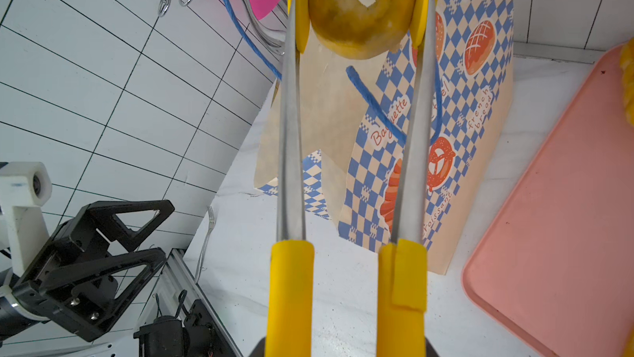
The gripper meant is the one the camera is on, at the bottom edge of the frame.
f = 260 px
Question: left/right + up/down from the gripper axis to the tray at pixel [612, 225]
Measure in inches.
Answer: right 12.6in, then down 3.1in

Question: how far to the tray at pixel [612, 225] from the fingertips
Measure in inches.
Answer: approximately 15.3in

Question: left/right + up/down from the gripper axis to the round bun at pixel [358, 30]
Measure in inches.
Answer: right 0.2in, then up 3.9in

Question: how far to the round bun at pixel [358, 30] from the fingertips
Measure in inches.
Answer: approximately 4.7in

